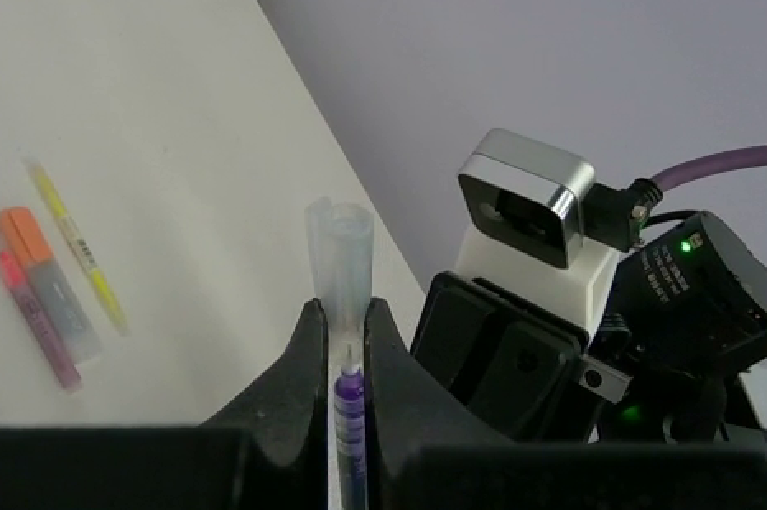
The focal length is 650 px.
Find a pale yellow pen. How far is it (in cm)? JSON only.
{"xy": [41, 181], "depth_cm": 48.3}
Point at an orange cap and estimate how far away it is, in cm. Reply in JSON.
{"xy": [17, 222], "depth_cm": 43.5}
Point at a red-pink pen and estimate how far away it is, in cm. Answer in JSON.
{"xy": [56, 354], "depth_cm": 41.9}
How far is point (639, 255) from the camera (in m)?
0.287
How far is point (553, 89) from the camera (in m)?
0.750
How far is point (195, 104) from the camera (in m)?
0.664
